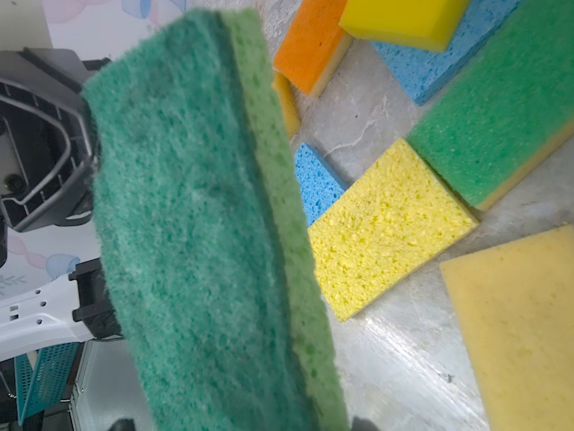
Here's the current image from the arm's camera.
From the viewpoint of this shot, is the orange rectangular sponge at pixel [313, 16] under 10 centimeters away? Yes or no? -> no
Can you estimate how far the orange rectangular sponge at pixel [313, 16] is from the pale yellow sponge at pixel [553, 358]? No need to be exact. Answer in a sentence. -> The straight-line distance between the pale yellow sponge at pixel [553, 358] and the orange rectangular sponge at pixel [313, 16] is 31 centimeters.
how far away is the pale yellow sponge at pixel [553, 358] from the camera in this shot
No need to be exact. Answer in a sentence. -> The photo places the pale yellow sponge at pixel [553, 358] at a depth of 20 centimeters.
